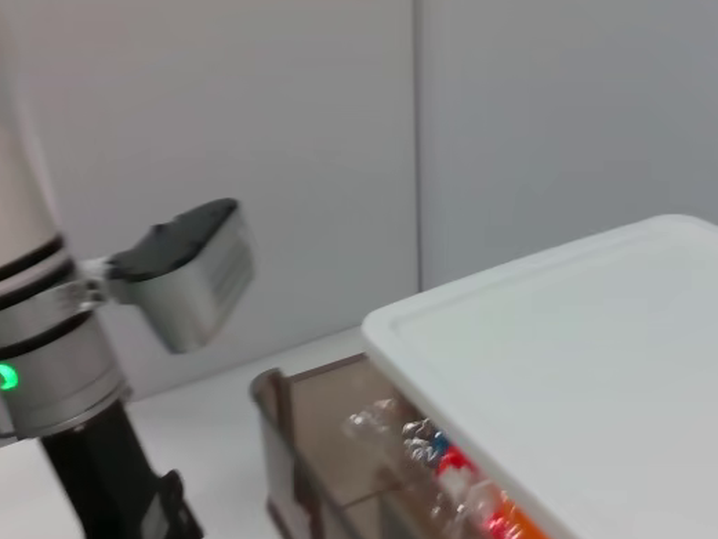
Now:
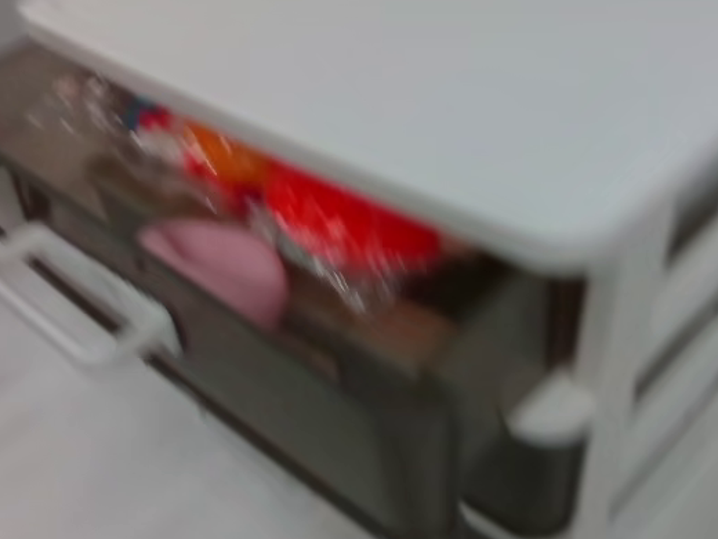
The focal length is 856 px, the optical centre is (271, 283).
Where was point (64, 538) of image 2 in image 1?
out of view
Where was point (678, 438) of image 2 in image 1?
out of view
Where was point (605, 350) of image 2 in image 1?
out of view
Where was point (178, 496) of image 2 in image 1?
out of view
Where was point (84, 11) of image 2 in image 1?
[428, 351]
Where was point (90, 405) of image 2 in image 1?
out of view
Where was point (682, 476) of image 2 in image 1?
out of view
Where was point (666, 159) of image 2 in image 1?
out of view
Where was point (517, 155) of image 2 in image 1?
out of view
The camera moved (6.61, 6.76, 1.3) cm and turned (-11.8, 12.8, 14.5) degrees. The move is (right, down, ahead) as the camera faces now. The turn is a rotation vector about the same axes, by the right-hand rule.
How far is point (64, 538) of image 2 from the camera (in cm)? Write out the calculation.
Same point in image 1: out of view, so can't triangulate
Estimated depth ≈ 53.0 cm
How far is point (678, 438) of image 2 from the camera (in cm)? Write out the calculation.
Same point in image 1: out of view, so can't triangulate
Estimated depth ≈ 44.6 cm
